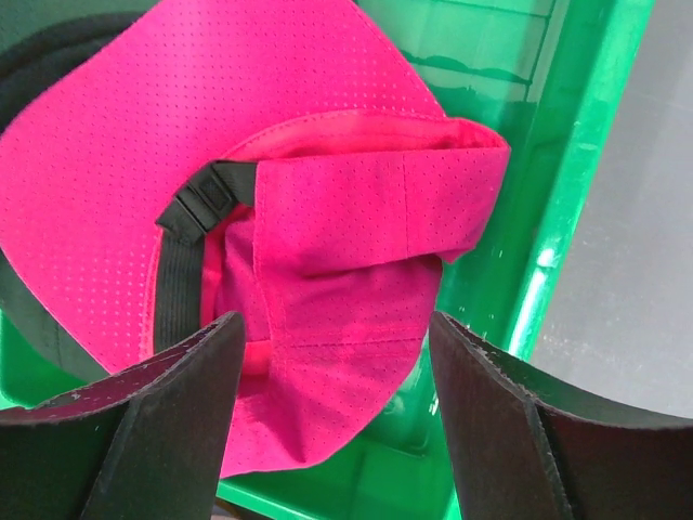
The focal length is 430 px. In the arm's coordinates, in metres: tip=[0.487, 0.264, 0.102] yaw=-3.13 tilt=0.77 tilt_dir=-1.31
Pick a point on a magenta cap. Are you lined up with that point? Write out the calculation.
Magenta cap: pixel (325, 249)
Going straight down, the gripper lands at: (350, 305)
Error right in the image ≈ -0.013 m
Error up in the image ≈ 0.022 m
Image right, in the arm's axes = (cos(yaw), sin(yaw)) = (cos(-3.13), sin(-3.13)) = (-1.000, -0.012)
Image up, in the arm's axes = (-sin(yaw), cos(yaw)) = (0.012, -1.000)
Move = error right × image right + error up × image up = -0.013 × (-1.000, -0.012) + 0.022 × (0.012, -1.000) = (0.013, -0.022) m
Goal = tip + move = (0.487, 0.264) + (0.013, -0.022) = (0.500, 0.242) m
Length of the move = √(0.013² + (-0.022)²) = 0.026 m
Lined up (within 0.02 m)? 0.026 ≥ 0.02, so no
